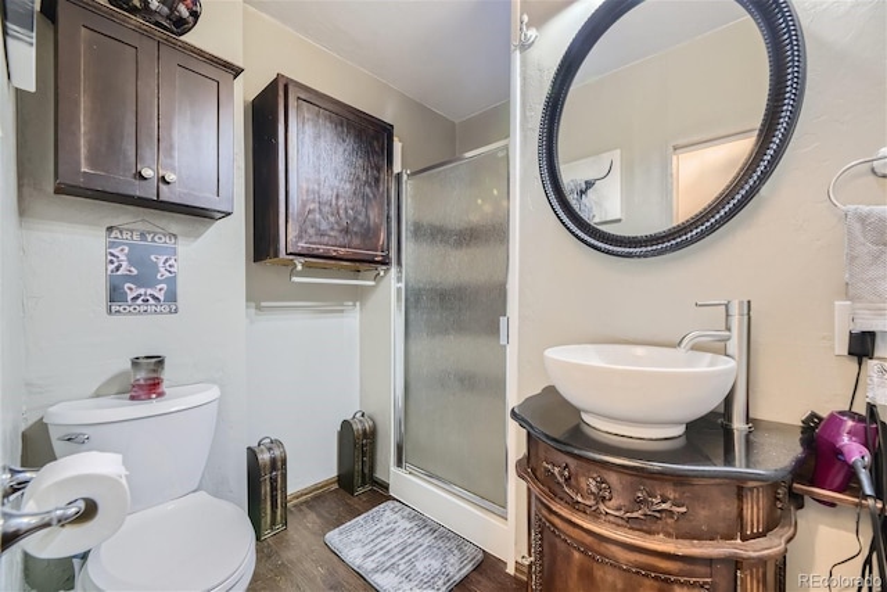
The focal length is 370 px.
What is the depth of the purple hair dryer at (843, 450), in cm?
78.7
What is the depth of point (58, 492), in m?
0.69
